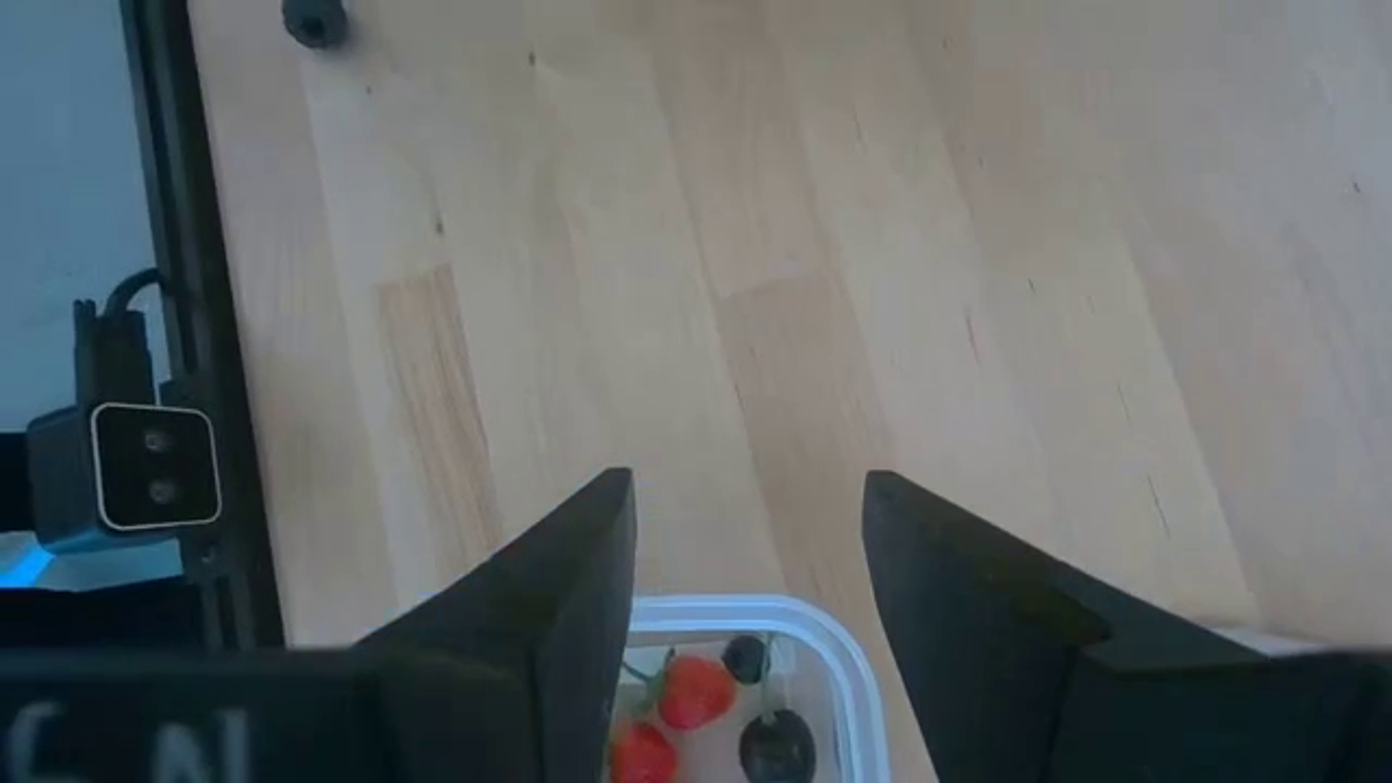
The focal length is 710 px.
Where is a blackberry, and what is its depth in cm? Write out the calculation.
Position in the image: (773, 744)
Edges: (740, 746), (814, 746)
Apparent size = 814 - 740 = 74 px
True size ~ 2.3 cm
Distance = focal length * true size / apparent size = 710 * 2.3 / 74 = 22.1 cm
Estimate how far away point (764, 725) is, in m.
0.22
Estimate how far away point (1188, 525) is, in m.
0.22
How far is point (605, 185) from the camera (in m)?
0.27
